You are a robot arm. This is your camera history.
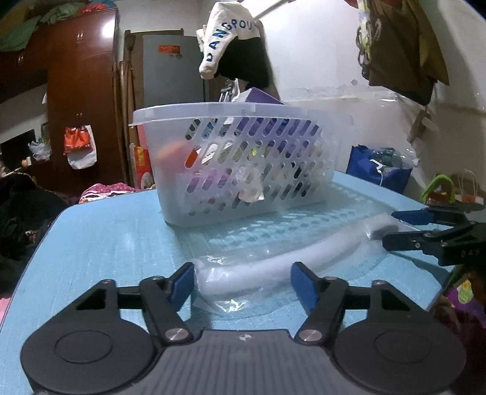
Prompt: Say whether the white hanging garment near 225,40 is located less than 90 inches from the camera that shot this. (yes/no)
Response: yes

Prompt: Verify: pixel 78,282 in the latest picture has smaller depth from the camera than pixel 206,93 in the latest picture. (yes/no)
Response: yes

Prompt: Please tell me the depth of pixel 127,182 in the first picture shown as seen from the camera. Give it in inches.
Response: 87.0 inches

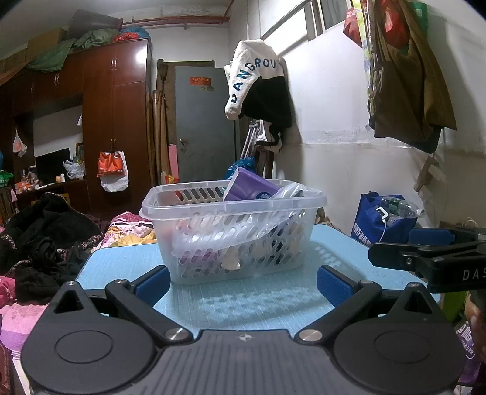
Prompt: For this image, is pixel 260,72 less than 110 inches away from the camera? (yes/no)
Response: yes

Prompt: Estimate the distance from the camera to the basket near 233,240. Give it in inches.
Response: 12.5 inches

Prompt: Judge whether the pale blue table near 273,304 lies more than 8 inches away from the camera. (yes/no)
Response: yes

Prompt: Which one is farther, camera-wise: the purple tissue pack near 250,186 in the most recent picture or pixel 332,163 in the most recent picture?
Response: pixel 332,163 in the most recent picture

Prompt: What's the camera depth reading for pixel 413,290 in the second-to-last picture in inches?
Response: 5.6 inches

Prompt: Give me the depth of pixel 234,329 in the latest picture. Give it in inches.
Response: 9.5 inches

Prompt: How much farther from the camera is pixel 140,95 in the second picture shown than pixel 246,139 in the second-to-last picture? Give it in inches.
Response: 69.5 inches

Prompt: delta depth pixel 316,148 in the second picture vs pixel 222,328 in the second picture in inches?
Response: 38.8 inches

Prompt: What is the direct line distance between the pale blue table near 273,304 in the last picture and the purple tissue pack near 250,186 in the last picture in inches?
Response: 7.2 inches

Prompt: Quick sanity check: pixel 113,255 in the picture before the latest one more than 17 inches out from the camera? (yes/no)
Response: no

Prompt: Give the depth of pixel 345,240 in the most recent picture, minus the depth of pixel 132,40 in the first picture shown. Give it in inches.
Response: -55.9 inches

